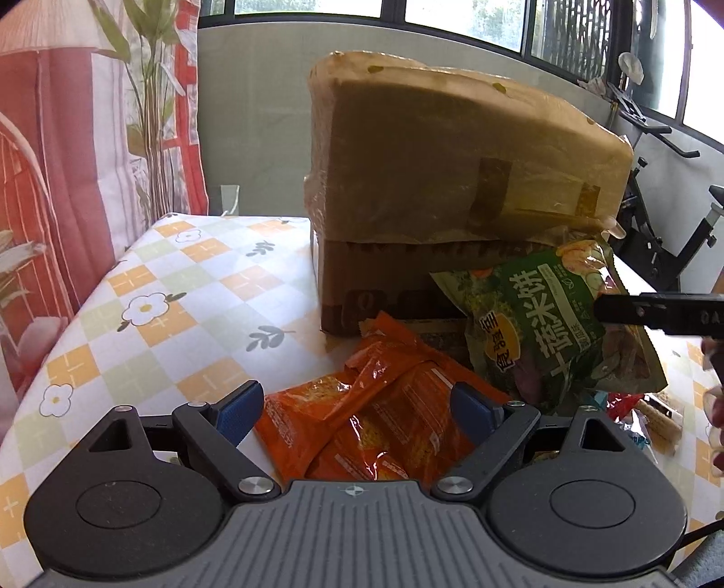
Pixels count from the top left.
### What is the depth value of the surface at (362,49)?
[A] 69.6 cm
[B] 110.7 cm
B

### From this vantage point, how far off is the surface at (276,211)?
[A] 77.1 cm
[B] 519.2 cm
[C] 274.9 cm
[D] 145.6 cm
D

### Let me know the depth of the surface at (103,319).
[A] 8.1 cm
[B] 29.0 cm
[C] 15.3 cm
B

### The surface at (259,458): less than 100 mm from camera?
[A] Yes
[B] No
B

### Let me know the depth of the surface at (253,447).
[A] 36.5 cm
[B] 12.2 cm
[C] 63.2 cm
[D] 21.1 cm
D

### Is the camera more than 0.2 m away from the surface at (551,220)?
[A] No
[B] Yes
B

